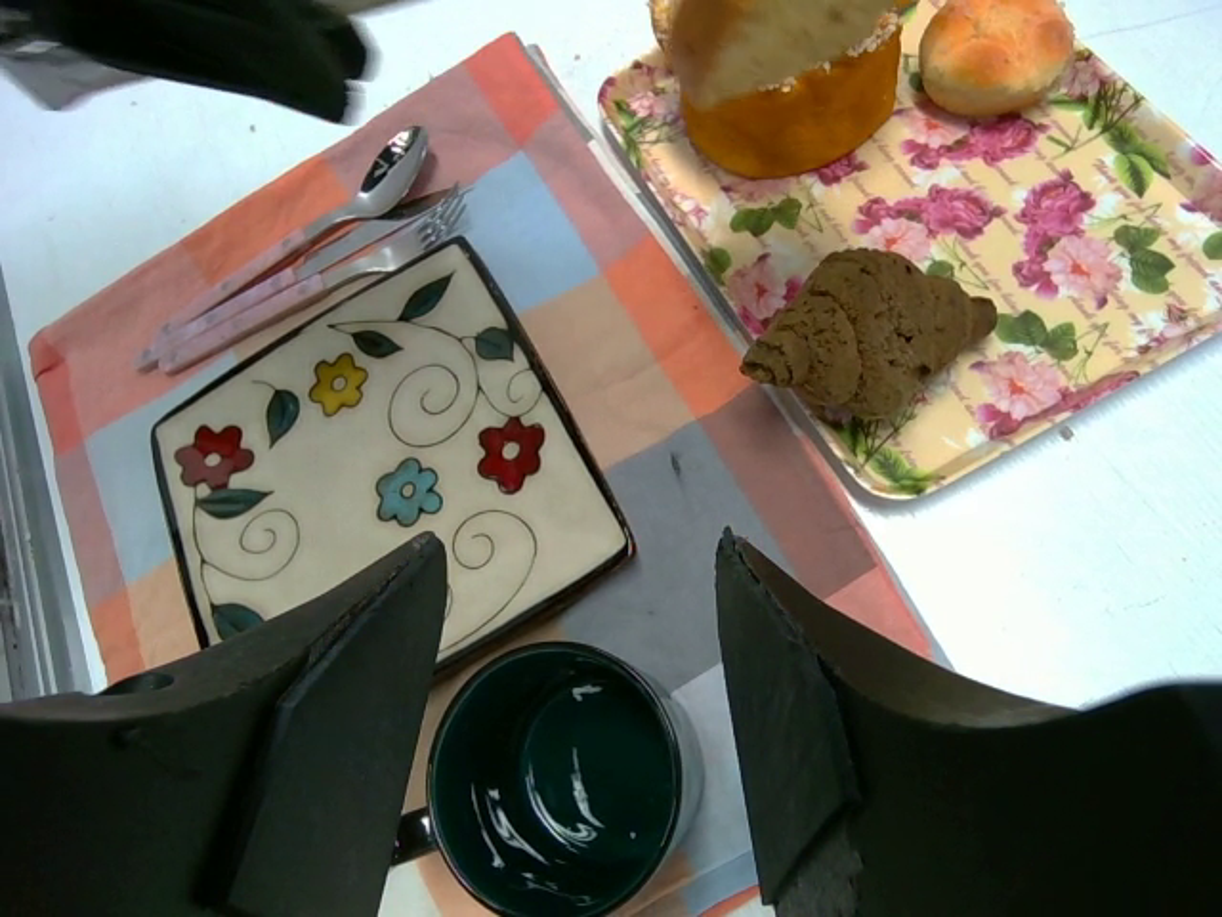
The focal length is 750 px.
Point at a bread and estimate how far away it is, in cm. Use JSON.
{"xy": [995, 56], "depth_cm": 34.6}
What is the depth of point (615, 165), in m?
0.42
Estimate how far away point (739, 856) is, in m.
0.30
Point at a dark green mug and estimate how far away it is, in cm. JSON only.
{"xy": [566, 768], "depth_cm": 30.8}
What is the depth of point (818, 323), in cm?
29.4
